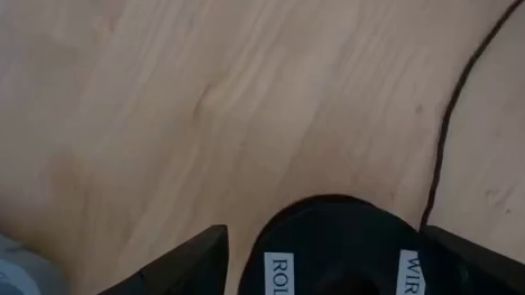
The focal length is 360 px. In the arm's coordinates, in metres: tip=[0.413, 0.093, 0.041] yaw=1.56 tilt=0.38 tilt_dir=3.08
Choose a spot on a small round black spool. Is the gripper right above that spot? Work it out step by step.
Small round black spool: at (346, 238)
Spot straight below the gripper: (322, 238)
Offset right in the image ≈ 0.007 m
Offset up in the image ≈ 0.000 m
Image right, in the arm's axes = (cos(yaw), sin(yaw)) = (cos(1.56), sin(1.56)) = (0.011, 1.000)
Image up, in the arm's axes = (-sin(yaw), cos(yaw)) = (-1.000, 0.011)
Move = offset right * image right + offset up * image up = 0.007 * (0.011, 1.000) + 0.000 * (-1.000, 0.011) = (0.000, 0.007) m
New position = tip + move = (0.413, 0.093) + (0.000, 0.007) = (0.413, 0.100) m
Length of the move = sqrt(0.000^2 + 0.007^2) = 0.007 m
Lined up (within 0.02 m)? 0.007 < 0.02, so yes
